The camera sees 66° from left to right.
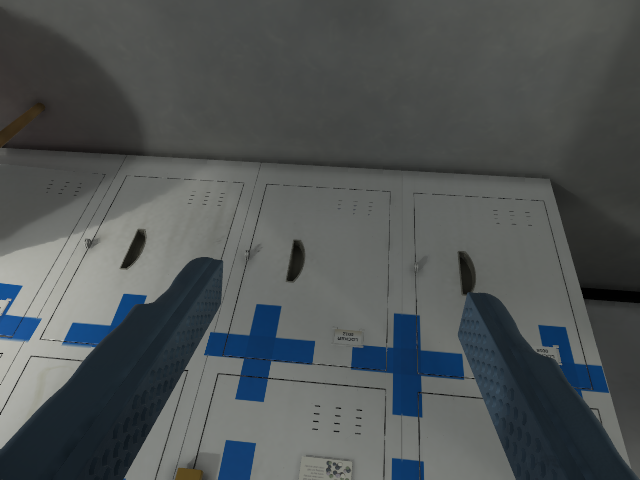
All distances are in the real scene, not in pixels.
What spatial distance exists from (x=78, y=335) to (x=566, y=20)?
105.0 cm

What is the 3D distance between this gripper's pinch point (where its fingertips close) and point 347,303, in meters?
0.782

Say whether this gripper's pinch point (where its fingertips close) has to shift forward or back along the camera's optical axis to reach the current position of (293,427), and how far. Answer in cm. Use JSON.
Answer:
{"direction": "forward", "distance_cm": 62.4}

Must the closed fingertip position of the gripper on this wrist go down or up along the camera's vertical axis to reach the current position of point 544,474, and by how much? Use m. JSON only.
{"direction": "down", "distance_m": 0.026}

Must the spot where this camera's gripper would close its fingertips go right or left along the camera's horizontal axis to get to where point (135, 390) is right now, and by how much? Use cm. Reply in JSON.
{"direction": "left", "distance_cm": 4.4}

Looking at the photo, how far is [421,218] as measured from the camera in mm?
1080

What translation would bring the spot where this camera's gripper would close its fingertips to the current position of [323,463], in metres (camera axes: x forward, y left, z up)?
(0.585, 0.002, -0.320)

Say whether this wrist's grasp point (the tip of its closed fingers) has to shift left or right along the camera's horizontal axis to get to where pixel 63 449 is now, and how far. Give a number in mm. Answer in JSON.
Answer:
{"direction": "left", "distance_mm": 49}

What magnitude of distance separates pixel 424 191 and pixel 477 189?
4.80 inches

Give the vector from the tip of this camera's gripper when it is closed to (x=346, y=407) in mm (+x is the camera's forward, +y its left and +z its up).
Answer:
(644, -36, -255)

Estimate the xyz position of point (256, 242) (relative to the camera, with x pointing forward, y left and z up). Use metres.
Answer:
(1.044, 0.134, -0.005)

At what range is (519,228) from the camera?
105.5 centimetres

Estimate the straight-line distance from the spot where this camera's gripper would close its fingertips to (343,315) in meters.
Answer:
0.768

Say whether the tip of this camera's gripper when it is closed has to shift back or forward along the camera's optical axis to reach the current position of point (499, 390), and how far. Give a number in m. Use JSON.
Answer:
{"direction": "back", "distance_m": 0.043}

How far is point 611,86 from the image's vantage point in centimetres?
96.8

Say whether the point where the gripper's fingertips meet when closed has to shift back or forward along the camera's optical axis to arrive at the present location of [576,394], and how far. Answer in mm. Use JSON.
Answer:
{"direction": "back", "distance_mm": 54}

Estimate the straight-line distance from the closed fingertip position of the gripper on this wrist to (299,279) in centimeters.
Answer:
81.6

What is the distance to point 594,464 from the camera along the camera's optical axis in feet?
0.298

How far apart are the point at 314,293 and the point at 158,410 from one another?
0.848 m

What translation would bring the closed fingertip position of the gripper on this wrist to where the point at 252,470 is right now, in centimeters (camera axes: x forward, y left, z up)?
(58.3, 11.0, -33.0)
